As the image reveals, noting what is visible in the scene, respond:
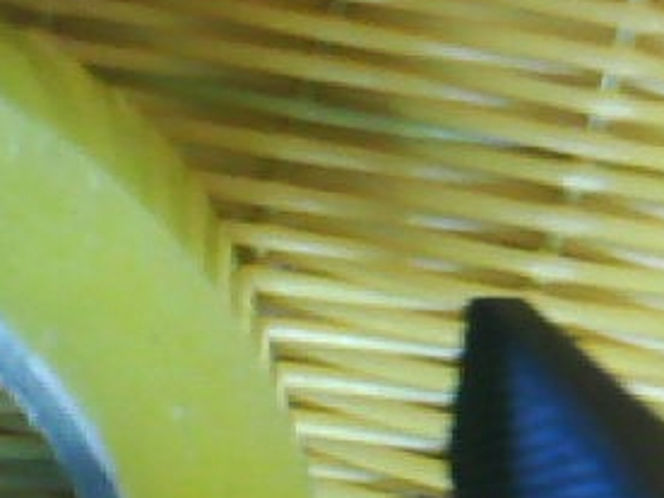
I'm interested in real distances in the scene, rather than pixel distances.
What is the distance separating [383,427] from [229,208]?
0.111 feet

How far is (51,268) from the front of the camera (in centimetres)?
9.4

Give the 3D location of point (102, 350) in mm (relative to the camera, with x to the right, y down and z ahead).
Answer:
(-19, 8, 96)

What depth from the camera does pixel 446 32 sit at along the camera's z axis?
0.144 metres

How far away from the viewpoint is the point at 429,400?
9.8 centimetres

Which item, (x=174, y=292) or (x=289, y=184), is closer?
(x=174, y=292)

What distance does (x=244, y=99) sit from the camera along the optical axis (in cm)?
14.3

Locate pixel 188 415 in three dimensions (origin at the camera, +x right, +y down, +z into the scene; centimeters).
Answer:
(-1.2, 1.3, 9.9)

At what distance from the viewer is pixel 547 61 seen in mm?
147

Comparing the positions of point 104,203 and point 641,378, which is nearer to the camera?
point 104,203

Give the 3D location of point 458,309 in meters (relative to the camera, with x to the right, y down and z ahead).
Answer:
(0.016, 0.007, 0.153)

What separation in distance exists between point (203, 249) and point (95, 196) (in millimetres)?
14

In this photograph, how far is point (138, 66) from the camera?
0.140 metres

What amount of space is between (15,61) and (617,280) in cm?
8.5

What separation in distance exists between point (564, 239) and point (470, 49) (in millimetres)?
27

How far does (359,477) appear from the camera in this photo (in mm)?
156

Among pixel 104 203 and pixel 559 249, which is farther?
pixel 559 249

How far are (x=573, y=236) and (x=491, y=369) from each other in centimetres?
5.8

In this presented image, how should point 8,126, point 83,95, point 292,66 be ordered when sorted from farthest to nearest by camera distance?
1. point 292,66
2. point 83,95
3. point 8,126

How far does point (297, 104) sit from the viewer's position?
0.472 feet

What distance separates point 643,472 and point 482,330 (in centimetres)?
2.3

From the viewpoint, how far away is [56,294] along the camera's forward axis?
94 millimetres

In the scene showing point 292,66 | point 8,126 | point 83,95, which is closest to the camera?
point 8,126
